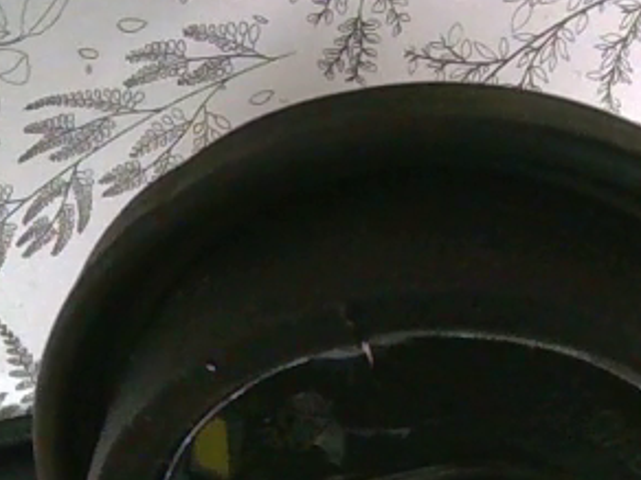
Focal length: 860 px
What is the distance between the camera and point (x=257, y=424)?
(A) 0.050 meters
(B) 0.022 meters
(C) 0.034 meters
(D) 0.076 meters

D

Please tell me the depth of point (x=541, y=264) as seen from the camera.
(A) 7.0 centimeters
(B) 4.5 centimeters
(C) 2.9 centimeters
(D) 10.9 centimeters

A

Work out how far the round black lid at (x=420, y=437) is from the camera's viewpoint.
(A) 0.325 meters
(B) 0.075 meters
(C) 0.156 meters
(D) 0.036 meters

B

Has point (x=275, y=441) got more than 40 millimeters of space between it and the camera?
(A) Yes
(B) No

A

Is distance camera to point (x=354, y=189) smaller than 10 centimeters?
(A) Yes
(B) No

A

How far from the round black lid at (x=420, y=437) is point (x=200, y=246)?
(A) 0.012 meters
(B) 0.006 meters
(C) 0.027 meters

C

